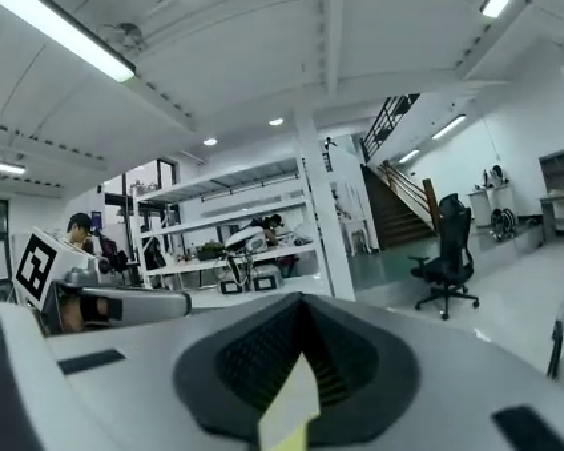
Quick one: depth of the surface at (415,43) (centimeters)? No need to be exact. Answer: That's 136 centimeters.
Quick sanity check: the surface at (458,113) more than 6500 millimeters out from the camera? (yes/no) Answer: no
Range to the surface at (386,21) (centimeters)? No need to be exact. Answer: Estimated at 114 centimeters.
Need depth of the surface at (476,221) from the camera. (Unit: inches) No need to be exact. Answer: It's roughly 117 inches from the lens.
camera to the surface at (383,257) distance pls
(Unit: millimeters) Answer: 3265 millimeters, roughly.
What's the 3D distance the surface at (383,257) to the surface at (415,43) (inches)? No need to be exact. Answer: Roughly 127 inches in a straight line.
